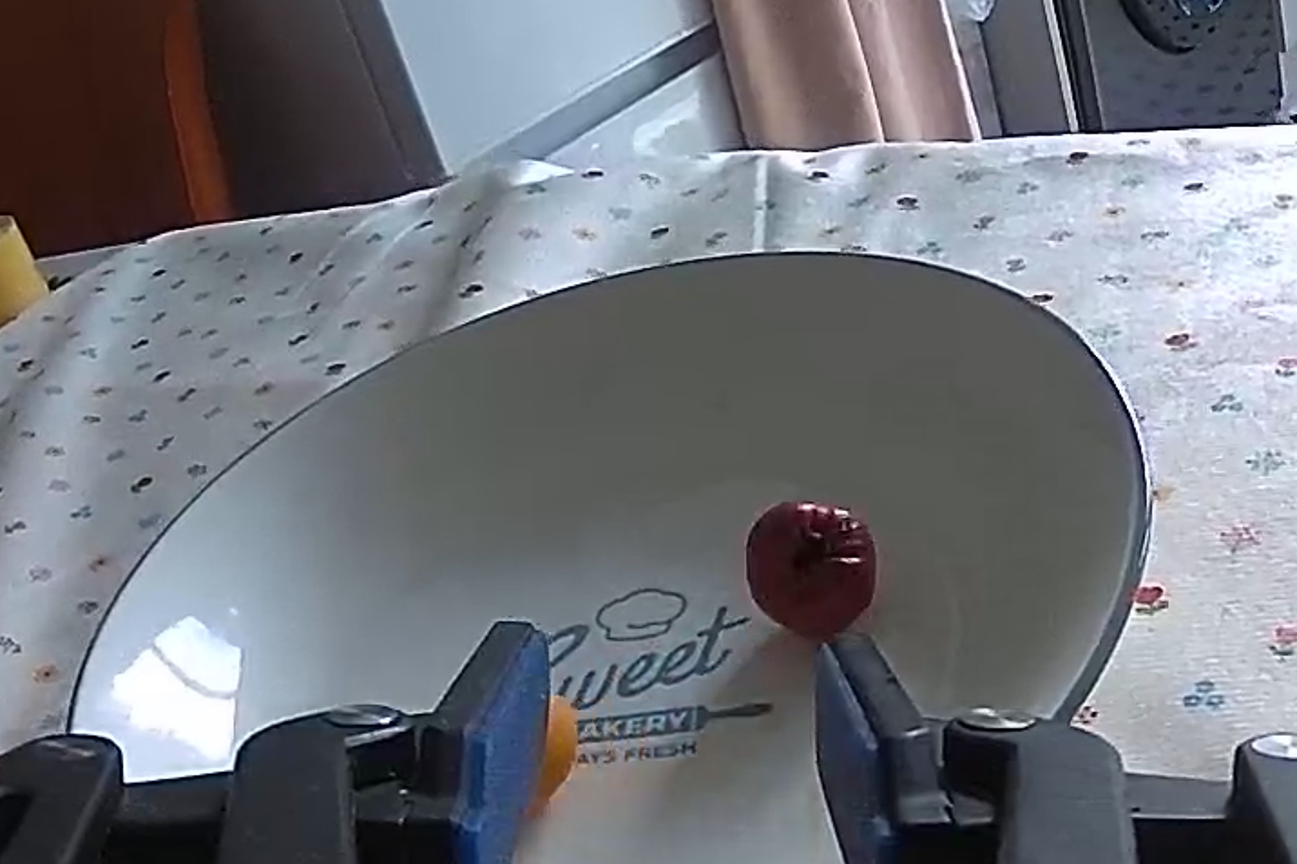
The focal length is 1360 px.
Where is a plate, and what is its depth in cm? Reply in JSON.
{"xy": [580, 457], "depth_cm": 31.1}
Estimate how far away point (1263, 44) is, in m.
1.92
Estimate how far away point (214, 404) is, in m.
0.43
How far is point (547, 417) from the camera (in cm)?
31.7
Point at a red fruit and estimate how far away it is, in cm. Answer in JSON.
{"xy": [812, 556], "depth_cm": 24.2}
